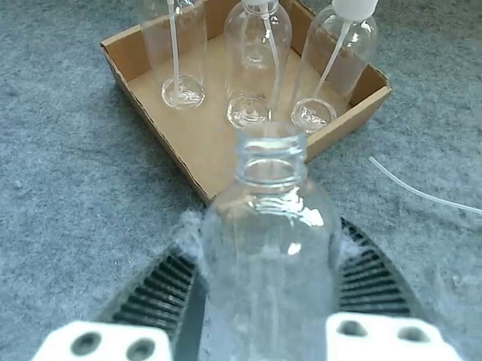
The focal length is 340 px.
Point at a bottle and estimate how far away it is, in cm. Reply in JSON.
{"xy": [258, 30], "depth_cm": 19.5}
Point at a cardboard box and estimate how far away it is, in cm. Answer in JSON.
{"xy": [198, 137], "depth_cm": 26.6}
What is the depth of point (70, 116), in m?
0.27
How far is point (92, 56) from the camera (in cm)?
29.9
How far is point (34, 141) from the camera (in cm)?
26.0
